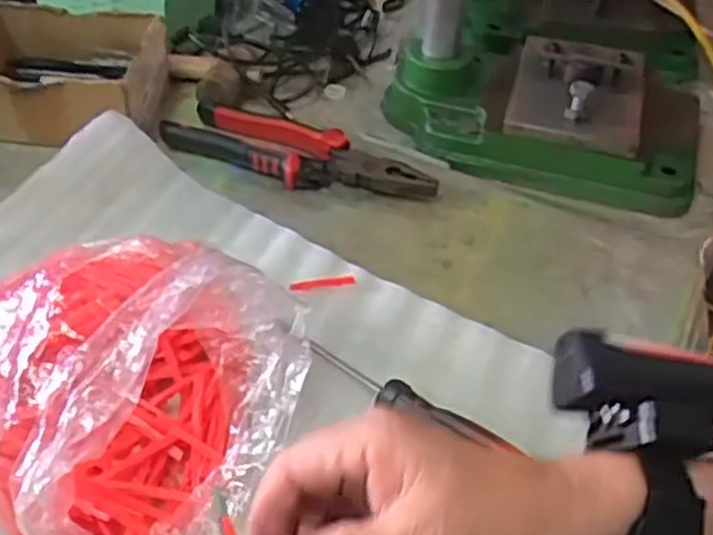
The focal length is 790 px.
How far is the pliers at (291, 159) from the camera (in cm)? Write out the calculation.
Edge pixels: (200, 114), (437, 196)
Real span parallel to the image plane ≈ 19.9 cm
Apparent span = √((437 − 200)² + (196 − 114)²) = 251 px
Depth = focal length × real span / apparent span = 790 × 19.9 / 251 = 62.6 cm
